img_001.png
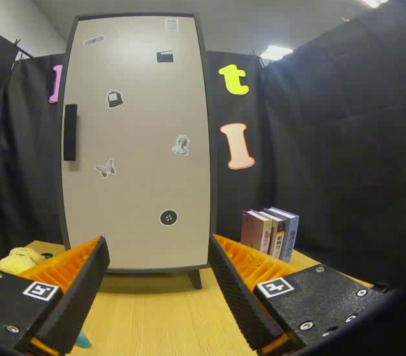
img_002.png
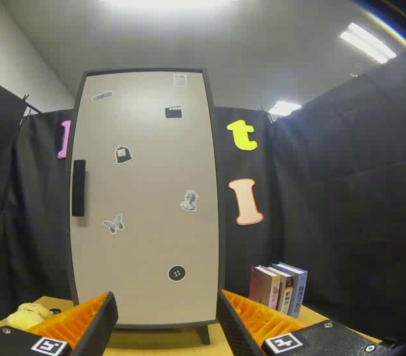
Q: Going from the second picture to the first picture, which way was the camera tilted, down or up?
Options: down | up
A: down
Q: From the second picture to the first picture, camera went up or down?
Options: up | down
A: down
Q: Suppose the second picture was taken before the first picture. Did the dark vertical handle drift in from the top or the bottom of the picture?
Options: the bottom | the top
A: the bottom
